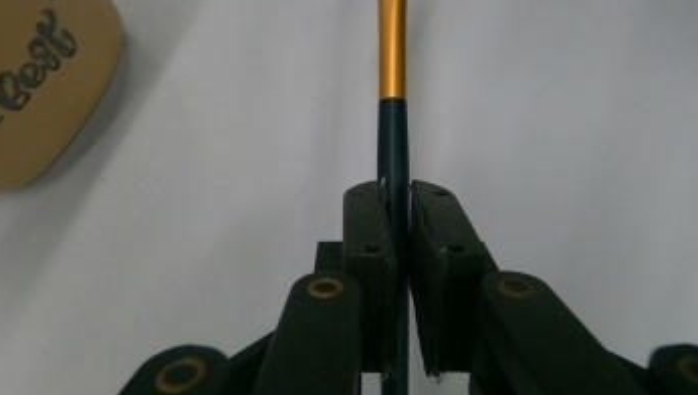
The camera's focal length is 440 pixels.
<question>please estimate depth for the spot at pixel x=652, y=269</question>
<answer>12.8 centimeters.</answer>
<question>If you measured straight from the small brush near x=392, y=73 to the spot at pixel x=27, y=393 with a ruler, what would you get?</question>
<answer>13.8 centimeters.</answer>
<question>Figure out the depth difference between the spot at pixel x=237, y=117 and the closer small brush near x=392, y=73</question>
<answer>4.7 centimeters.</answer>
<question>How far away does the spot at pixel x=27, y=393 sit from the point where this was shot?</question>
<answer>12.8 centimeters.</answer>
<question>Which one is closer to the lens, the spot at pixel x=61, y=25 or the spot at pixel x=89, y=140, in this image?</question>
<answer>The spot at pixel x=61, y=25.</answer>
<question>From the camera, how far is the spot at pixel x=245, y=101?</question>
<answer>14.6 centimeters.</answer>
